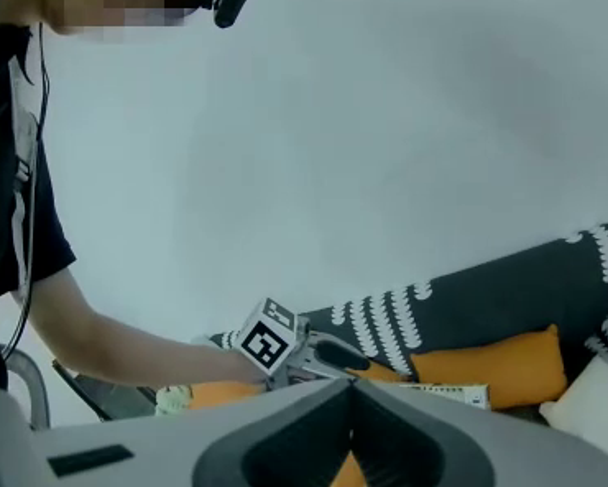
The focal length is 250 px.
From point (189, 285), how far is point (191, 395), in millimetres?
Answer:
I get 446 mm.
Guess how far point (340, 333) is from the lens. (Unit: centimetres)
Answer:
About 71.9 cm.
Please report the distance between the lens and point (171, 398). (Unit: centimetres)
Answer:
It's 87.0 cm away.
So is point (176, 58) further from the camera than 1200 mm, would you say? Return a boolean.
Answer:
False
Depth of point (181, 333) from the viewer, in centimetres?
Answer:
I'd say 129.6 cm.
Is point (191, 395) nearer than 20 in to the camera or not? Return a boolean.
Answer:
False
